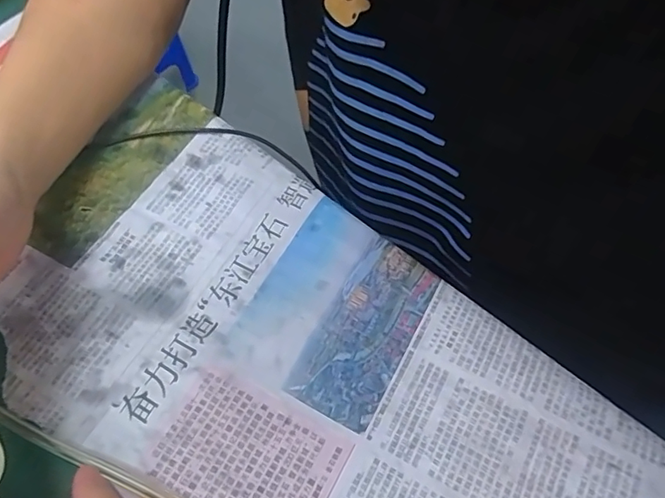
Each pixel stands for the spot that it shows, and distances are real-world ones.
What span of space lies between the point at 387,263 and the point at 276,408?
0.103 m

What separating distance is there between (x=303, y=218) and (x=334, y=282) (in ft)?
0.154

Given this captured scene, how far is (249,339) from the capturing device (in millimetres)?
265

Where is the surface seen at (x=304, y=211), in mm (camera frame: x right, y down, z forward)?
(-18, -22, 311)

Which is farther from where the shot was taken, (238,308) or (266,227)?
(266,227)

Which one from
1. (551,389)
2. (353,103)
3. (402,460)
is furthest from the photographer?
(353,103)

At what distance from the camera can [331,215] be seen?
312 mm

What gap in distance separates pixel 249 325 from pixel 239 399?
40mm

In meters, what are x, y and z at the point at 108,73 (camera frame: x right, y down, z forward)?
(-0.137, -0.106, 0.306)

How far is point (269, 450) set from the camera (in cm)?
23.6

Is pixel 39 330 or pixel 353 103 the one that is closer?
pixel 39 330

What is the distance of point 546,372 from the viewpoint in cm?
26.7

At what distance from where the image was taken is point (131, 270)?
28.0 cm

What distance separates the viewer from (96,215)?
11.73 inches

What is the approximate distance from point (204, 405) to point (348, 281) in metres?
0.101

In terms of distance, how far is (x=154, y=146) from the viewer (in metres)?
0.333

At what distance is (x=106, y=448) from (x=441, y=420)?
0.519 ft

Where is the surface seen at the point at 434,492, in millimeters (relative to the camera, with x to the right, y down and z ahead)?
(45, 110, 232)

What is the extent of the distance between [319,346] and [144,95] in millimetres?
224

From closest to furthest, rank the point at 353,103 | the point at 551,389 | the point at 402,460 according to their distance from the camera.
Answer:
the point at 402,460, the point at 551,389, the point at 353,103

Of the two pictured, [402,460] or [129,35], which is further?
[129,35]

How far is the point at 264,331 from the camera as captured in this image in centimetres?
26.8

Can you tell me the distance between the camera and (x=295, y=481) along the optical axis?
229mm
